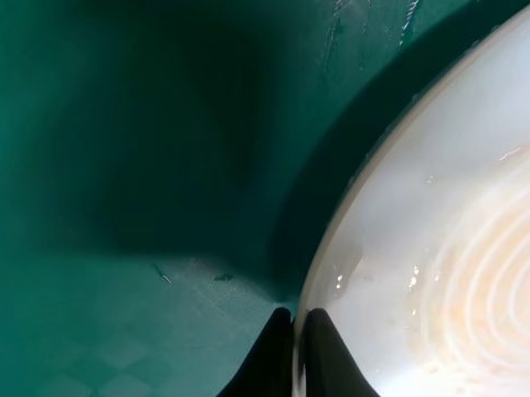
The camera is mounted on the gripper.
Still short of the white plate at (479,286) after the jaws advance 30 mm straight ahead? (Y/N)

N.

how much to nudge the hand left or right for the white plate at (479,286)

56 mm right.

